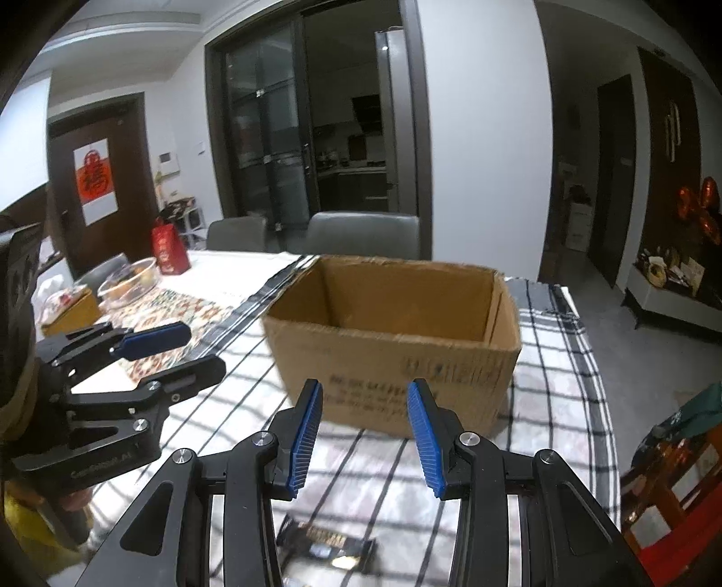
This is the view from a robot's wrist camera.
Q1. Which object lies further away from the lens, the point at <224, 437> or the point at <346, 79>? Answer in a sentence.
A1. For the point at <224, 437> versus the point at <346, 79>, the deeper object is the point at <346, 79>.

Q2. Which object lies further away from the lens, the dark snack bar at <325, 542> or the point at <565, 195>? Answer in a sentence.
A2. For the dark snack bar at <325, 542> versus the point at <565, 195>, the deeper object is the point at <565, 195>.

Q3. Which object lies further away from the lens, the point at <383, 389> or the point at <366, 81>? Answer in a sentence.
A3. For the point at <383, 389> versus the point at <366, 81>, the deeper object is the point at <366, 81>.

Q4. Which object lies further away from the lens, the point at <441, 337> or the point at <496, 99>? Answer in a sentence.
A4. For the point at <441, 337> versus the point at <496, 99>, the deeper object is the point at <496, 99>.

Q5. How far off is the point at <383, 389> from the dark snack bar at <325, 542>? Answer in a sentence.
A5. As the crow flies, the dark snack bar at <325, 542> to the point at <383, 389> is 160 millimeters.

